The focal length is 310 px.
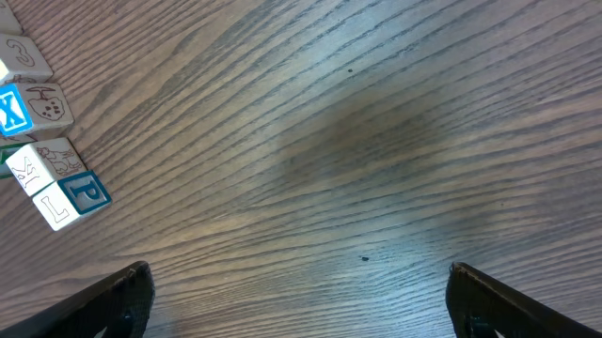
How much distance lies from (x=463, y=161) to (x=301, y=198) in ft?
0.330

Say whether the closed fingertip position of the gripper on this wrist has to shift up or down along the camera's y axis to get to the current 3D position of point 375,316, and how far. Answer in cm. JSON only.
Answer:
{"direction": "down", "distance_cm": 7.1}

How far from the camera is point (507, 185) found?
174 mm

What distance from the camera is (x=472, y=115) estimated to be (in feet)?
0.553

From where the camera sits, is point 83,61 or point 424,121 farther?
point 83,61

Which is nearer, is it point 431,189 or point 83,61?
point 431,189

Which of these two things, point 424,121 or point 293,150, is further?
point 293,150

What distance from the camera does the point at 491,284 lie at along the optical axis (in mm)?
76

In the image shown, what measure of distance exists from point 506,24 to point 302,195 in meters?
0.147

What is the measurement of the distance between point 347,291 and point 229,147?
12.9 cm

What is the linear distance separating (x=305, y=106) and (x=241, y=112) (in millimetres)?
42

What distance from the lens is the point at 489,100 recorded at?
16.5 cm

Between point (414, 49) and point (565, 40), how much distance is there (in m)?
0.071

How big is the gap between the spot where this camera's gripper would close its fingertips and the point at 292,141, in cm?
11.3

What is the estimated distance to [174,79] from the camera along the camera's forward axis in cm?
20.2

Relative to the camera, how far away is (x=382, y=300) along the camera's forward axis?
0.210m

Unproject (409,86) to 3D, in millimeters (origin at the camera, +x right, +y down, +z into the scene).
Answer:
(63, -46, 172)

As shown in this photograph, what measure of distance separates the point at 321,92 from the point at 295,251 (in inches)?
4.34

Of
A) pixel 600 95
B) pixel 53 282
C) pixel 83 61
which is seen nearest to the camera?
pixel 600 95

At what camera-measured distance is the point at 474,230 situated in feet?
0.605

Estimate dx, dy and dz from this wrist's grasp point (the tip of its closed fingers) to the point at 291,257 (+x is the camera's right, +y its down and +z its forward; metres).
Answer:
(-0.005, 0.029, 0.123)

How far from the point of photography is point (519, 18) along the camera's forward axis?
0.152m

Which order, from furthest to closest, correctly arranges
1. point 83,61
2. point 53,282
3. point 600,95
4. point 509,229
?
point 53,282 > point 83,61 > point 509,229 > point 600,95

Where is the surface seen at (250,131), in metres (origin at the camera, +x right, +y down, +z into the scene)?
(-0.031, -0.023, 0.200)

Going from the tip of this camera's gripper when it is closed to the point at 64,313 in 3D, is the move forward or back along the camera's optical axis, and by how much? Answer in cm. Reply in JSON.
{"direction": "back", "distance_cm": 3.3}

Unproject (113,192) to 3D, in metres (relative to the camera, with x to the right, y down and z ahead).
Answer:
(-0.145, 0.020, 0.238)

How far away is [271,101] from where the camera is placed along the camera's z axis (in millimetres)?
192
